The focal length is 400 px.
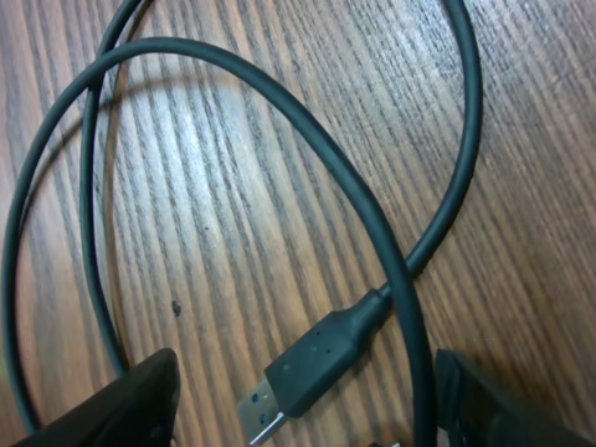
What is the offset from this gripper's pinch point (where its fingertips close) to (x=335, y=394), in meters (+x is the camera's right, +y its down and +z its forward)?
(0.007, 0.012, 0.014)

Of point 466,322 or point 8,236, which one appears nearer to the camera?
point 466,322

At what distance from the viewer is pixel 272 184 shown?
4.55 inches

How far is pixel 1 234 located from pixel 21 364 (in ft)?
0.170

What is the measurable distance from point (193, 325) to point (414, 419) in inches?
2.74

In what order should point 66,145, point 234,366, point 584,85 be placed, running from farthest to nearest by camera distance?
point 66,145
point 234,366
point 584,85

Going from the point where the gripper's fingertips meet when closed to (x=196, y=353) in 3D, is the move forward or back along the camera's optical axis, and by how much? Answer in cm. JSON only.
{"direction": "forward", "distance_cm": 3.2}

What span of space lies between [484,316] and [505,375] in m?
0.014

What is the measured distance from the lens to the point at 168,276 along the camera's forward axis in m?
0.131

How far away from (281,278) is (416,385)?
0.045m

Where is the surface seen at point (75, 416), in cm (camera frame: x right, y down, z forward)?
(-3.4, 3.0, 6.3)

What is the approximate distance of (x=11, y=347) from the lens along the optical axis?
158 millimetres

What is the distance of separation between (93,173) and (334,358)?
105 millimetres

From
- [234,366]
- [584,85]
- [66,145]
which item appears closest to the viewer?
[584,85]

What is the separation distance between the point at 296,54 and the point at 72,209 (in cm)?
9.7

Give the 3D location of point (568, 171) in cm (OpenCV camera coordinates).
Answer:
(6.0, -1.2, 8.7)

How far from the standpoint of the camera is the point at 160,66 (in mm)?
131

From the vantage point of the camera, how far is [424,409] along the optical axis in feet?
0.311

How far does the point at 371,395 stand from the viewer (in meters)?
0.105

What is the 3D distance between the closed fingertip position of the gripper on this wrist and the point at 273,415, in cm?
2.5

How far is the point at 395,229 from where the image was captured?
10.2 centimetres

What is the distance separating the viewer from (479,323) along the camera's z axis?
0.310ft

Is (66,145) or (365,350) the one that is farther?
(66,145)

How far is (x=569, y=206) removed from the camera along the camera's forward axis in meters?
0.087

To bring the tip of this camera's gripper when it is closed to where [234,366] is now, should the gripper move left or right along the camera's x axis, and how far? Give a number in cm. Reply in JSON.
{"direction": "left", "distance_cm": 2.2}

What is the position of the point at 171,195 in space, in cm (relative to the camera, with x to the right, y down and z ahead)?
(-4.0, -0.9, 13.0)

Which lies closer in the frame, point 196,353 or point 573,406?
point 573,406
